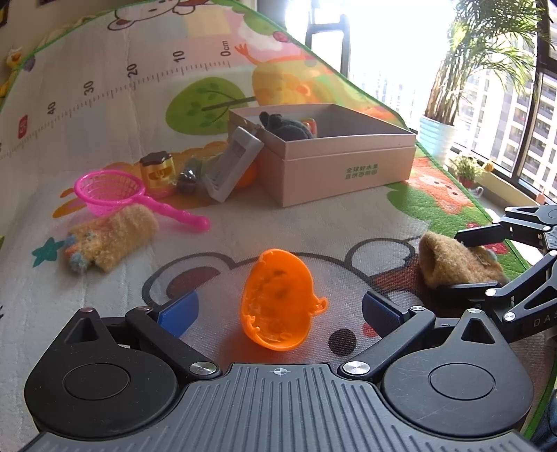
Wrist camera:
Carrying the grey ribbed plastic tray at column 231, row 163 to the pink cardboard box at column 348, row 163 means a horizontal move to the right in the frame.
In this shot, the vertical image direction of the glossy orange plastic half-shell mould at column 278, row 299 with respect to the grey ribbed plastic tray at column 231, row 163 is down.
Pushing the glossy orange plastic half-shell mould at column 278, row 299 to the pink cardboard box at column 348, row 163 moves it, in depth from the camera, farther
